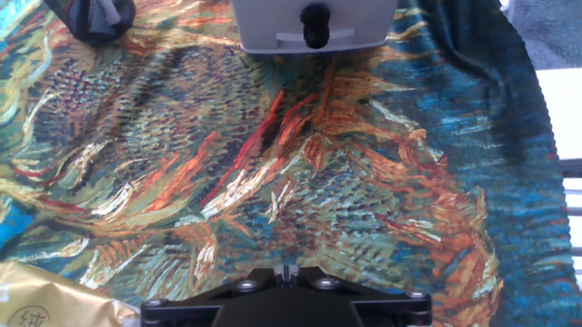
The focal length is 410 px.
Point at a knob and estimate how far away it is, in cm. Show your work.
Location: (316, 18)
Edges: (304, 25), (327, 25)
Size in the image = 327 − 304 = 23 px
True size ≈ 2.3 cm
Depth = focal length × true size ÷ size in the image = 410 × 2.3 ÷ 23 = 41.0 cm
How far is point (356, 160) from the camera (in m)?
0.44
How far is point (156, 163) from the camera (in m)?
0.44
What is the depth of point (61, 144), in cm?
44.9
